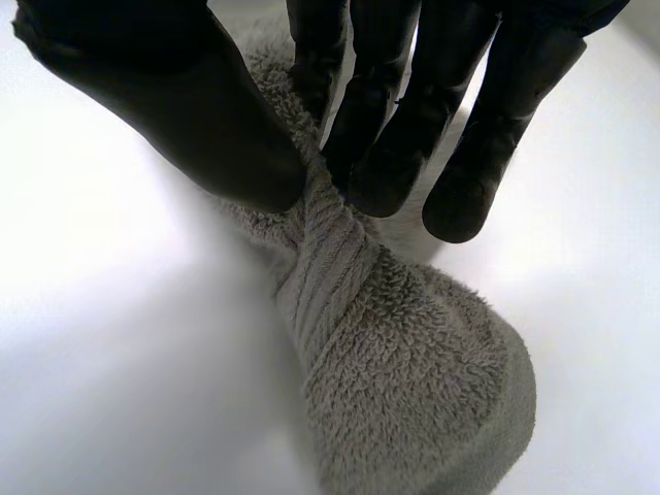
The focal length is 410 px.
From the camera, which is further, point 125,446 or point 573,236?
point 573,236

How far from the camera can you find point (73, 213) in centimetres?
17.9

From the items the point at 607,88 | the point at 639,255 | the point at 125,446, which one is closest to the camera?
the point at 125,446

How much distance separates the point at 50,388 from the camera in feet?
0.513

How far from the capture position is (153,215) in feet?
0.607

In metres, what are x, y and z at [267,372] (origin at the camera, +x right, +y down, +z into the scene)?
(-0.025, 0.055, 0.174)

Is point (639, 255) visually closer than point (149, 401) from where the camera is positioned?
No

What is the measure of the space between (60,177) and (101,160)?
0.019 metres

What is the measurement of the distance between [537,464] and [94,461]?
0.209 metres

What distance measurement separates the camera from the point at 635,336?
27.3 centimetres

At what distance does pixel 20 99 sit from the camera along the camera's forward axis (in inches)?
7.49

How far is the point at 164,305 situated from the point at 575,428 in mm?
228

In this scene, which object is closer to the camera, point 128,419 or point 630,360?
point 128,419

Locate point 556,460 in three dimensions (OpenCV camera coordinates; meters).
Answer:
(0.122, 0.115, 0.213)

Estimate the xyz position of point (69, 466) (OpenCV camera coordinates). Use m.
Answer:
(-0.096, 0.083, 0.150)

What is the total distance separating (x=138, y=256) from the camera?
7.02 inches

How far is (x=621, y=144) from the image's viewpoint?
0.400m

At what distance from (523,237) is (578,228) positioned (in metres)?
0.060

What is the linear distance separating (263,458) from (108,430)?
61 millimetres

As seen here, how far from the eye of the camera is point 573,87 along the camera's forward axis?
423 mm

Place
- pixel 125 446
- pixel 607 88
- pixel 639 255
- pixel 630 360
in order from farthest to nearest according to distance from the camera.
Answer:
pixel 607 88
pixel 639 255
pixel 630 360
pixel 125 446

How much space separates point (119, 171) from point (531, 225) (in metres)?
0.266

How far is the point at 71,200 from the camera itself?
0.592ft
